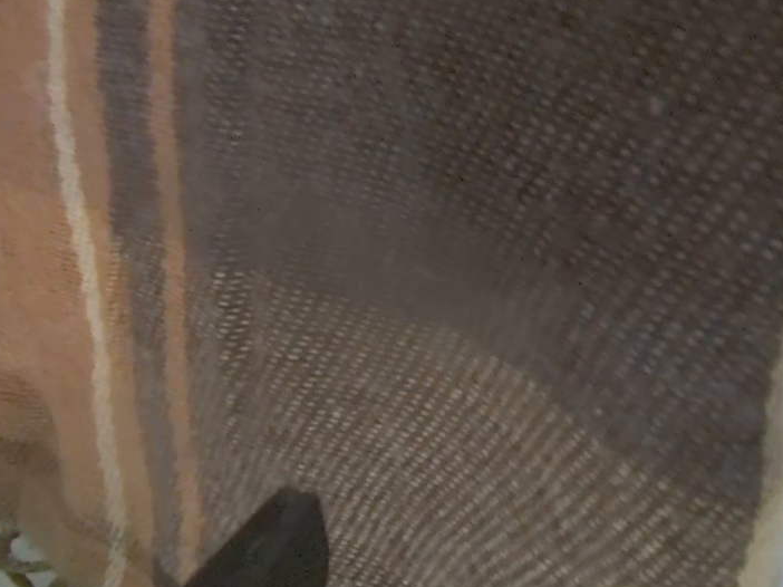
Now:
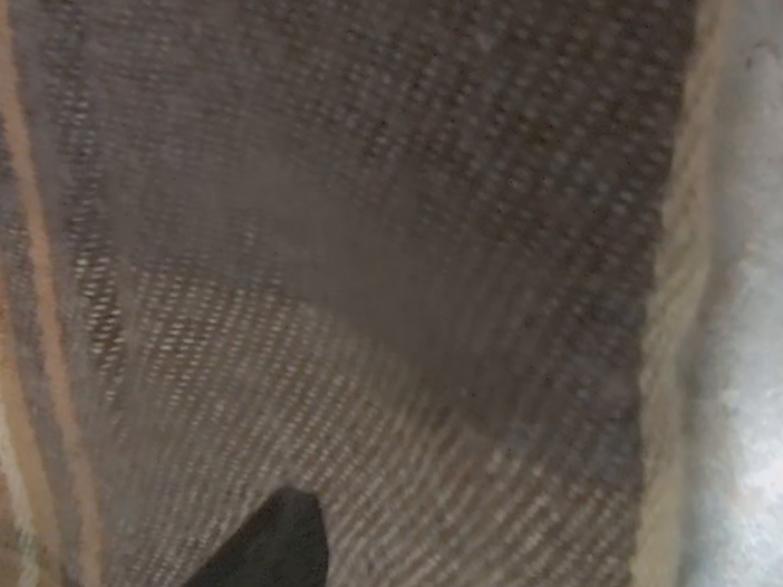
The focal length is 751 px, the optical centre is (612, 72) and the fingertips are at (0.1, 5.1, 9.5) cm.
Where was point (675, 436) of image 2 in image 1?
out of view
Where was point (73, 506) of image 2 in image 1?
[174, 502]
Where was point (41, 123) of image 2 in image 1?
[195, 147]
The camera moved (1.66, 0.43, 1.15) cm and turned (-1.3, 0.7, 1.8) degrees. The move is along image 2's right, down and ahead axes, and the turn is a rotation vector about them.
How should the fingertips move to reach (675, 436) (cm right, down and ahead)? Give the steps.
In image 1: out of view, so can't triangulate
Depth ≈ 10.5 cm
Right of the camera ≈ 0.9 cm
Down from the camera ≈ 4.7 cm
Offset = (right, down, depth) − fingertips = (0.9, 4.7, 10.5) − (0.1, 5.1, 9.5) = (0.8, -0.4, 1.0) cm
Between the fingers? maybe
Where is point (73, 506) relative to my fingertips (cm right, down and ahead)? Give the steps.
In image 1: (174, 502)
Lens distortion: small
With the camera's turn undone = (174, 502) rotated by (1.3, -0.7, -1.8) degrees = (181, 496)
Parallax in x = 181 − 73 = 108 px
Pixels from centre = 181 − 612 = -431 px
Depth = (focal length × move right − pixels from centre × move ahead) ÷ parallax = (751 × 1.66 − (-431) × 1.15) ÷ 108 = (1246.66 − (-495.65)) ÷ 108 = 1742.31 ÷ 108 = 16.1 cm
Right of the camera ≈ -11.6 cm
Down from the camera ≈ 8.6 cm
Offset = (right, down, depth) − fingertips = (-11.6, 8.6, 16.1) − (0.1, 5.1, 9.5) = (-11.7, 3.5, 6.6) cm
Between the fingers? no
